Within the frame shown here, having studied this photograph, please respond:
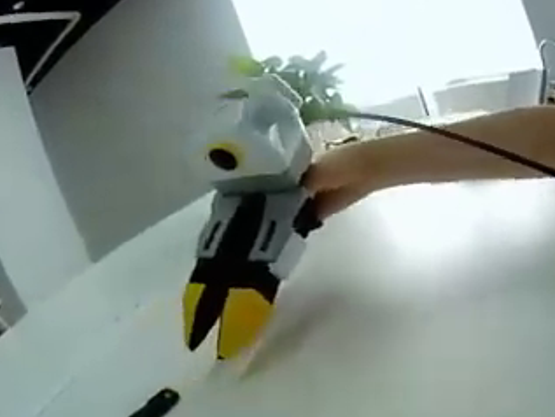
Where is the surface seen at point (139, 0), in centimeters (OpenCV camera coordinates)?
(-115.0, -178.7, 262.7)

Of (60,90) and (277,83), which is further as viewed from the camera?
(60,90)

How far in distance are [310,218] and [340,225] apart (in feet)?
0.670

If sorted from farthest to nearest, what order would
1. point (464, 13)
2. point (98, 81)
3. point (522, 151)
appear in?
point (98, 81)
point (464, 13)
point (522, 151)

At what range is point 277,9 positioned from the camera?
2264mm

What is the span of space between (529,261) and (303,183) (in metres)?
0.191

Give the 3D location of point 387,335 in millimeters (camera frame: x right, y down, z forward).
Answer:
(73, 82, 228)

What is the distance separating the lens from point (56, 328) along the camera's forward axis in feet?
1.660

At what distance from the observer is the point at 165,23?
257.5 centimetres

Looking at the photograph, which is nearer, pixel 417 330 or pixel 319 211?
pixel 417 330

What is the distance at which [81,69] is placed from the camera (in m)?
2.889

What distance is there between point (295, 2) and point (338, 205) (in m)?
2.347

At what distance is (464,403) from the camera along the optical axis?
5.84 inches

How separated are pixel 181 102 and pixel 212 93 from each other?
0.264 meters

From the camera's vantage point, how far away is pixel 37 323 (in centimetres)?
59.5

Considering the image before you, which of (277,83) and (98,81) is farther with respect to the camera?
(98,81)

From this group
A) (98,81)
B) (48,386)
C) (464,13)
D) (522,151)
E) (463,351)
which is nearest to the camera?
(463,351)

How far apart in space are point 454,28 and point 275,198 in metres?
2.253

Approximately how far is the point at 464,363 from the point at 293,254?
13.7 cm

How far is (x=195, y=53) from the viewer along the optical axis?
8.441ft

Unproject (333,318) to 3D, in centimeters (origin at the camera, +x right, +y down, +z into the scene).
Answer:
(4.3, 8.3, 27.3)

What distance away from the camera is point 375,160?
291 mm

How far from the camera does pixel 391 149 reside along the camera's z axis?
0.952 feet
